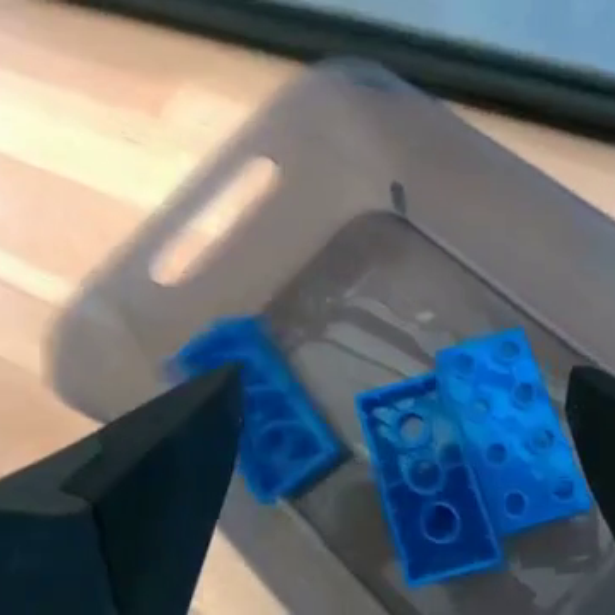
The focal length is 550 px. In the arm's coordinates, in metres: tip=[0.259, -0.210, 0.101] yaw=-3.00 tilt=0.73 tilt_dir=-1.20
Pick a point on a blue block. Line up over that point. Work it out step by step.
Blue block: pixel (443, 530)
Going straight down, the gripper lands at: (427, 436)
Gap right in the image: about 0.003 m
Gap up in the image: about -0.027 m
Image right, in the arm's axes = (cos(yaw), sin(yaw)) = (cos(-3.00), sin(-3.00)) = (-0.990, -0.141)
Image up, in the arm's axes = (-sin(yaw), cos(yaw)) = (0.141, -0.990)
Move = gap right * image right + gap up * image up = 0.003 * (-0.990, -0.141) + (-0.027) * (0.141, -0.990) = (-0.007, 0.026) m
Target = tip + move = (0.259, -0.210) + (-0.007, 0.026) = (0.252, -0.184) m
Distance to move = sqrt((-0.007)^2 + 0.026^2) = 0.027 m
Already lined up (within 0.02 m)? 0.027 >= 0.02, so no
